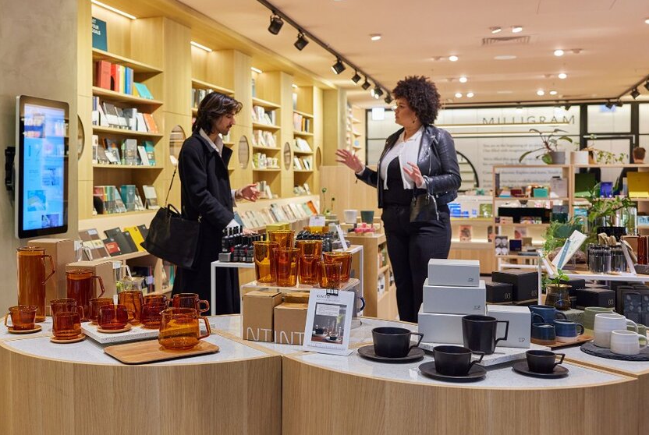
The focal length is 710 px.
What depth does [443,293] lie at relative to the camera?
7.30ft

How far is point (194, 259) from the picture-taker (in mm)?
3854

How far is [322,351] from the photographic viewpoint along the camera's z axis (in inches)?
86.3

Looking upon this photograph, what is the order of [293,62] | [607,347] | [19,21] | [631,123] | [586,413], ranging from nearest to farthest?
[586,413]
[607,347]
[19,21]
[293,62]
[631,123]

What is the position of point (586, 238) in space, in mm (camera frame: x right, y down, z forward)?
(1530, 121, 4144)

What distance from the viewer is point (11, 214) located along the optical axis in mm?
3881

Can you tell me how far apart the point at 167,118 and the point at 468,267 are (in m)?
5.17

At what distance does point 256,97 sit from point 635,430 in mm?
9339

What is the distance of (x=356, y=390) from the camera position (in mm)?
1920

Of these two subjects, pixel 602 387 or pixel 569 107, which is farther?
pixel 569 107

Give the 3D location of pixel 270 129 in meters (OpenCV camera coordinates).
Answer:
(-0.81, -1.32, 10.56)

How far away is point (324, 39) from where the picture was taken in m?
8.76

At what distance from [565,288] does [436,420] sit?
102 centimetres

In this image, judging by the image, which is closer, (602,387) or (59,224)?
(602,387)

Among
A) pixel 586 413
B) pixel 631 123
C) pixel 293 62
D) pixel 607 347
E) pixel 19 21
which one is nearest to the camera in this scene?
pixel 586 413

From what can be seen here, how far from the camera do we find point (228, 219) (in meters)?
3.84

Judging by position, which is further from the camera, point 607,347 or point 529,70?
point 529,70

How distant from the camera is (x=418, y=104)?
3.93 m

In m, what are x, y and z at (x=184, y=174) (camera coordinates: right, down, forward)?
(-0.75, -0.23, 3.83)

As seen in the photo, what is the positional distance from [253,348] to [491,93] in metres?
13.1

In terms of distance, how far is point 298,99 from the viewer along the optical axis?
1242cm

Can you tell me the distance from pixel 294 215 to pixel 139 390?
27.7 ft

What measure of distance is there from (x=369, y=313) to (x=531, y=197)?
4.14m
